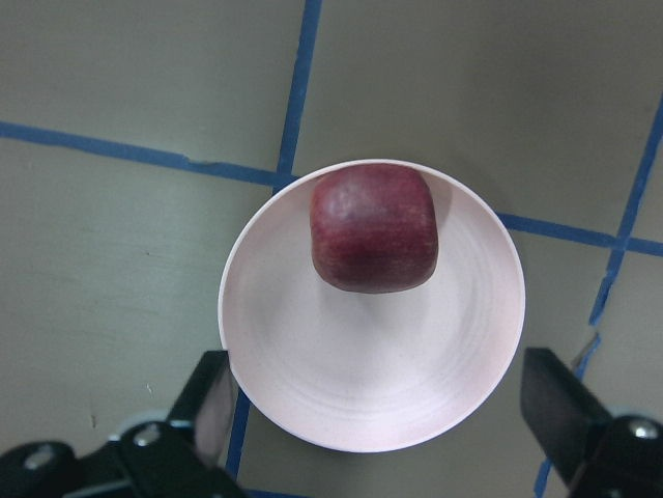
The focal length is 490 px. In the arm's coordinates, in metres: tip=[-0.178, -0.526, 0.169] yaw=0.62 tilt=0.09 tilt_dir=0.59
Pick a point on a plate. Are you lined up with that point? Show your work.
Plate: pixel (357, 372)
Going straight down, the gripper lands at: (348, 277)
Offset right in the image ≈ 0.011 m
Offset up in the image ≈ -0.088 m
Image right, in the arm's axes = (cos(yaw), sin(yaw)) = (cos(0.62), sin(0.62)) = (0.814, 0.581)
Image up, in the arm's axes = (-sin(yaw), cos(yaw)) = (-0.581, 0.814)
Move = offset right × image right + offset up × image up = 0.011 × (0.814, 0.581) + (-0.088) × (-0.581, 0.814) = (0.060, -0.065) m
Goal = tip + move = (-0.178, -0.526) + (0.060, -0.065) = (-0.118, -0.591) m
Distance to move = √(0.060² + (-0.065)²) = 0.088 m
Lined up (within 0.02 m)? 0.088 ≥ 0.02, so no
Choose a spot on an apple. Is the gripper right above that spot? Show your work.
Apple: pixel (371, 213)
Going straight down, the gripper lands at: (348, 277)
Offset right in the image ≈ 0.012 m
Offset up in the image ≈ 0.036 m
Image right, in the arm's axes = (cos(yaw), sin(yaw)) = (cos(0.62), sin(0.62)) = (0.814, 0.581)
Image up, in the arm's axes = (-sin(yaw), cos(yaw)) = (-0.581, 0.814)
Move = offset right × image right + offset up × image up = 0.012 × (0.814, 0.581) + 0.036 × (-0.581, 0.814) = (-0.011, 0.036) m
Goal = tip + move = (-0.178, -0.526) + (-0.011, 0.036) = (-0.189, -0.490) m
Distance to move = √((-0.011)² + 0.036²) = 0.038 m
Lined up (within 0.02 m)? 0.038 ≥ 0.02, so no
